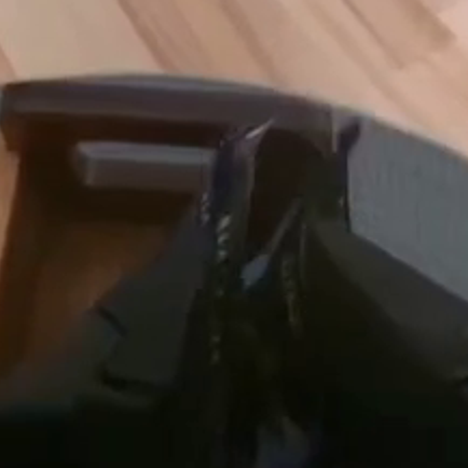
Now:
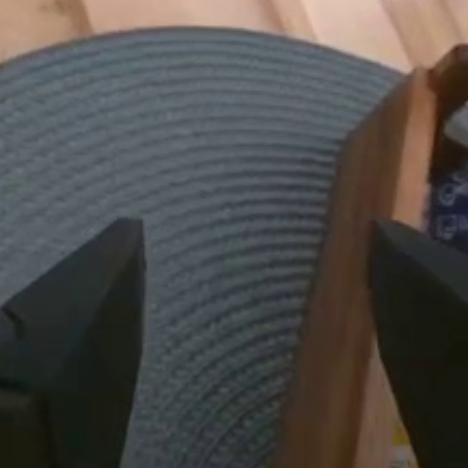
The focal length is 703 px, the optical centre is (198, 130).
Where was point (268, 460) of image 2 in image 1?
out of view
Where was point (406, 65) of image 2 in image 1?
[143, 58]
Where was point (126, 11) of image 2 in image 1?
out of view
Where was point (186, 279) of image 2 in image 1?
out of view
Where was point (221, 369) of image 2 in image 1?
out of view
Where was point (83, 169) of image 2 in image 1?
out of view
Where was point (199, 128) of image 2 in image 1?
out of view
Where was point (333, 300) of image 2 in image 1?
out of view
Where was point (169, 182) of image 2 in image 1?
out of view
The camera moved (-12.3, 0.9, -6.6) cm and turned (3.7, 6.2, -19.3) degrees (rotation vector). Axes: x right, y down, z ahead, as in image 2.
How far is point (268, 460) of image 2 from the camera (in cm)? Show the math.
Same point in image 1: out of view, so can't triangulate
Depth by eye ≈ 19.2 cm
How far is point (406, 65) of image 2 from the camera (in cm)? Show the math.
Same point in image 1: (143, 58)
Lens distortion: small
Corrected for the turn = (143, 58) rotated by (-3.7, -6.2, 19.3) degrees = (87, 75)
Shift in x = 87 − 406 = -319 px
Pixels from centre = 87 − 198 = -111 px
Depth = (focal length × move right − pixels from centre × move ahead) / shift = (703 × (-12.3) − (-111) × (-6.6)) / (-319) = (-8646.9 − 732.6) / (-319) = -9379.5 / (-319) = 29.4 cm
